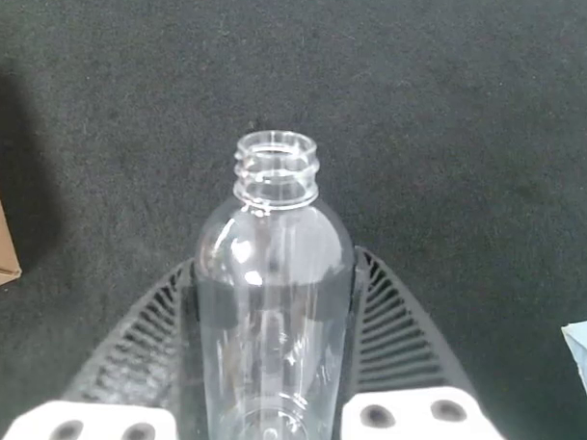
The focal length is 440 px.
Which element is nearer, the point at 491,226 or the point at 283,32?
the point at 491,226

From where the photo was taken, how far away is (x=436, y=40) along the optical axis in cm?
25.5

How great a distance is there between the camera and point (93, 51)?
0.862 ft

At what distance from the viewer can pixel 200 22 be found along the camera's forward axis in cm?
26.6

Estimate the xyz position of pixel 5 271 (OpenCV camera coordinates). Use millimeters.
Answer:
(-139, 25, 211)

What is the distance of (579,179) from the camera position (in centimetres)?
22.8

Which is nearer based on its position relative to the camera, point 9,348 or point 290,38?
point 9,348

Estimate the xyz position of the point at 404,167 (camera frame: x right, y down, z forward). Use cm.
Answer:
(5.9, -2.8, 23.4)

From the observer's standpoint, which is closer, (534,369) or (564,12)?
(534,369)

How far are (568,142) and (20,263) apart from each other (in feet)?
0.964

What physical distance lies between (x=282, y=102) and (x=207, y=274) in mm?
150

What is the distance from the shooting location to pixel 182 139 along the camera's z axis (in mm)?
243

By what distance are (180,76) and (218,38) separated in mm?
34

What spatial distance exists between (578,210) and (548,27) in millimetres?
112

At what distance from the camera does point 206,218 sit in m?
0.229

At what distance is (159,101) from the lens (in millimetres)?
251

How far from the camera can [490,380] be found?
0.202 metres
